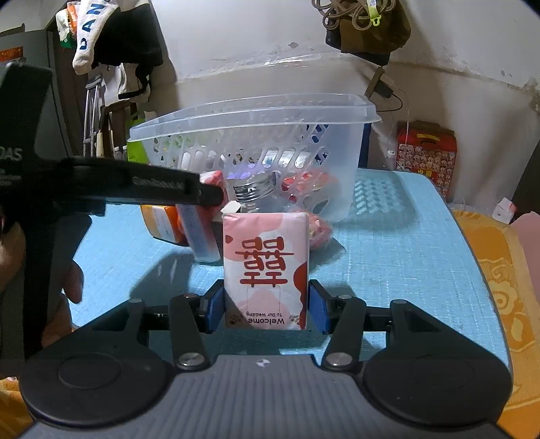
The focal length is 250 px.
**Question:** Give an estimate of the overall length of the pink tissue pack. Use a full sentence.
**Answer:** Tip to tip, the pink tissue pack measures about 57 millimeters.

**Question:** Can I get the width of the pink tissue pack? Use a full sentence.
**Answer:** Side to side, the width of the pink tissue pack is about 40 millimeters.

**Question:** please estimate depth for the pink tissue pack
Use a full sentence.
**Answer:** From the lens, the pink tissue pack is about 118 millimeters away.

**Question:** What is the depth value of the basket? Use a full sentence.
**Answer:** The scene depth at the basket is 196 millimeters.

